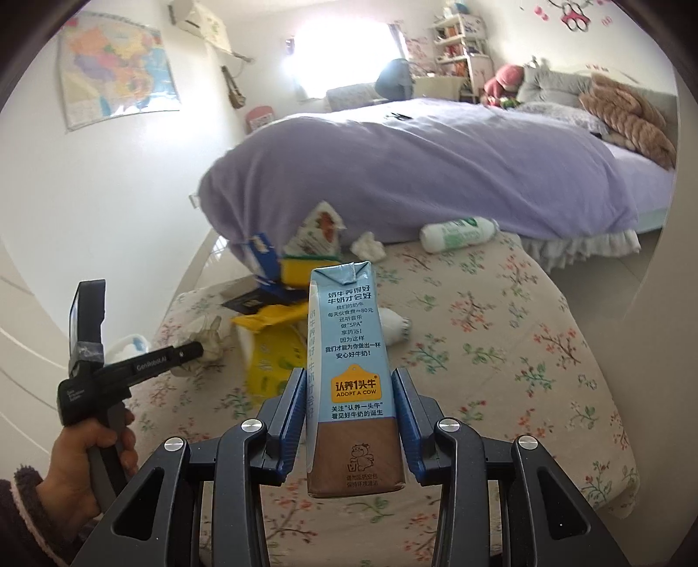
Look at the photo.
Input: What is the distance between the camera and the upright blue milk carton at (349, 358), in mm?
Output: 110 mm
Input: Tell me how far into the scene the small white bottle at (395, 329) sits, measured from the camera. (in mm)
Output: 254 mm
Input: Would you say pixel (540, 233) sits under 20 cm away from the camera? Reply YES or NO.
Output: NO
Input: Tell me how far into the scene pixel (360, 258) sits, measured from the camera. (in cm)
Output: 37.4 cm
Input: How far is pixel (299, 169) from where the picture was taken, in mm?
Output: 349 mm
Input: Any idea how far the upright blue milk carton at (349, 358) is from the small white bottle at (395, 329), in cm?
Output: 15.0 cm
